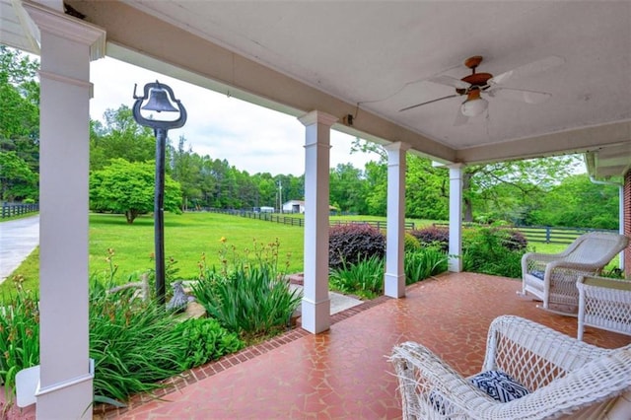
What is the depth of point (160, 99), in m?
2.930
